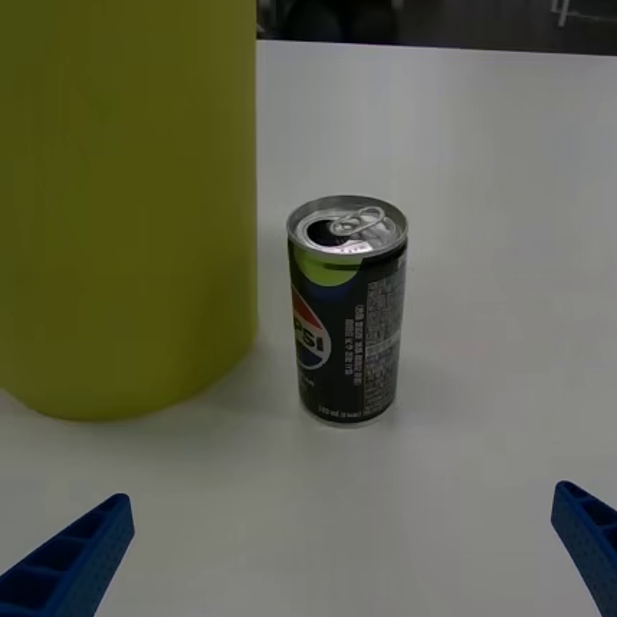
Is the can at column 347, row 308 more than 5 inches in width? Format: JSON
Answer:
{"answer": false}
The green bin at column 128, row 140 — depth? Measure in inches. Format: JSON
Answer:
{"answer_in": 8.1}
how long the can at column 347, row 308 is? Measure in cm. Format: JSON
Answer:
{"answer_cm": 11.1}
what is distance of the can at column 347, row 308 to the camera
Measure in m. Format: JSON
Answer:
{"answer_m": 0.239}
